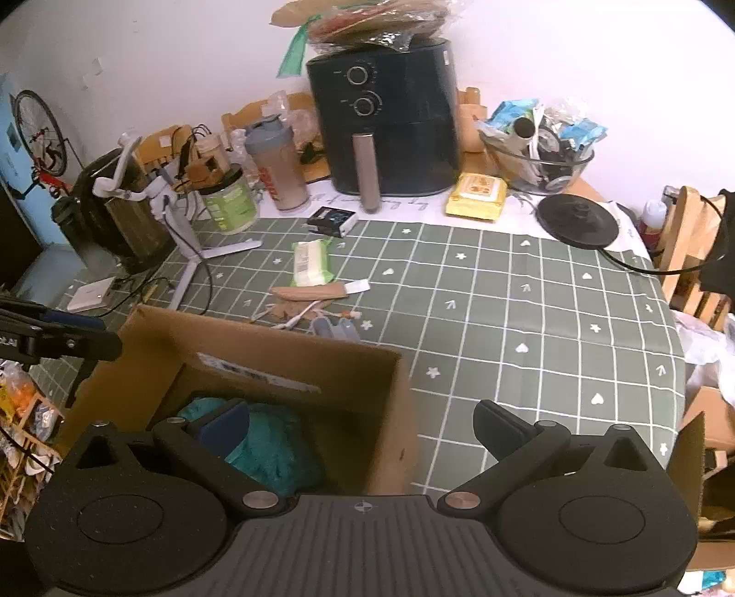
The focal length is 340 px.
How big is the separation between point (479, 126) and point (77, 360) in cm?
85.6

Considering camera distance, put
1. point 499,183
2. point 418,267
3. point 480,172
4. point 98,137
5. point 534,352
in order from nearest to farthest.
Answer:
1. point 534,352
2. point 418,267
3. point 499,183
4. point 480,172
5. point 98,137

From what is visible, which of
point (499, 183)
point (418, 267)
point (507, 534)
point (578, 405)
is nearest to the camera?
point (507, 534)

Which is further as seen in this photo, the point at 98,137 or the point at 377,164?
the point at 98,137

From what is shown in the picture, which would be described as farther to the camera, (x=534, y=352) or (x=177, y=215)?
(x=177, y=215)

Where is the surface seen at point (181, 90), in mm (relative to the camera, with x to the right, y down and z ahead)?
(-679, -861, 949)

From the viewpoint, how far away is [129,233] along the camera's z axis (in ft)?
1.921

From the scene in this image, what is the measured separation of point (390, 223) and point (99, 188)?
490mm

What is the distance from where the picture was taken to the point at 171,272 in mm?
610

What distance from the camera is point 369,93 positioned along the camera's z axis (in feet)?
1.497

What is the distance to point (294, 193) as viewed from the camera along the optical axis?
0.617 metres

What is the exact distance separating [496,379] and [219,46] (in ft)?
3.955

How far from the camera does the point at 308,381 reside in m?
0.253

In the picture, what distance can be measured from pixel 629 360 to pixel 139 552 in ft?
1.492

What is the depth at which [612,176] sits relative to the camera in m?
0.668

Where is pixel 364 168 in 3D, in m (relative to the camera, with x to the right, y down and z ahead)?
(0.004, -0.240, 0.510)

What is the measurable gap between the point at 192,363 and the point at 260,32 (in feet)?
3.251

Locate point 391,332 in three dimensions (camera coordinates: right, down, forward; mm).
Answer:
(35, 15, 418)

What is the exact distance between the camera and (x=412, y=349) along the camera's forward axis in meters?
0.396

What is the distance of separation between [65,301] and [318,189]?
728 millimetres

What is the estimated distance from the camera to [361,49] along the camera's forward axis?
414 millimetres

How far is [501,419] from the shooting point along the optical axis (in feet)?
0.336

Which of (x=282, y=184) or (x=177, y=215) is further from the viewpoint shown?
(x=282, y=184)
